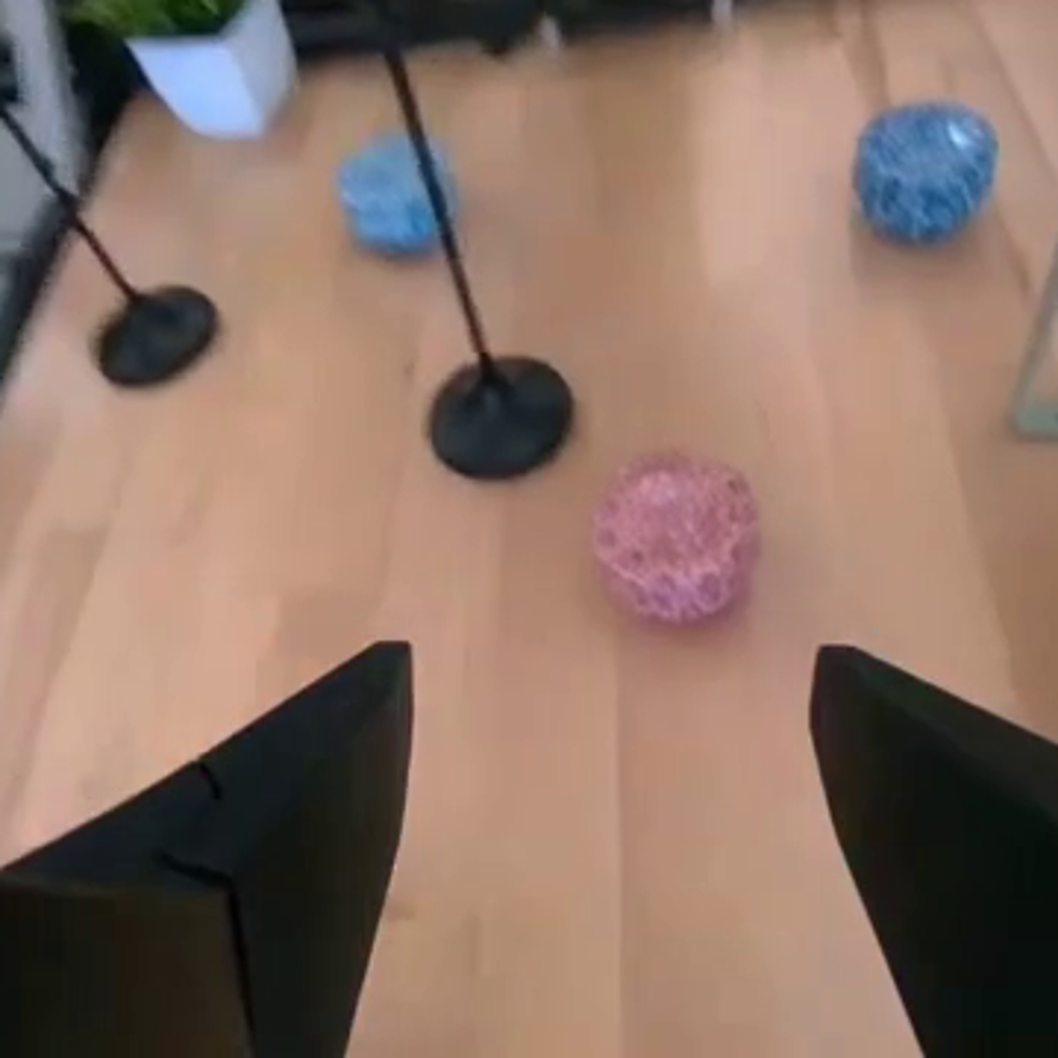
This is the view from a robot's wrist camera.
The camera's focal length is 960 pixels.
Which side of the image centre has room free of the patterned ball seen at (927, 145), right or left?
Left.

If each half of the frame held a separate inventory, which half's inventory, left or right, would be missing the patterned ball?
Left.

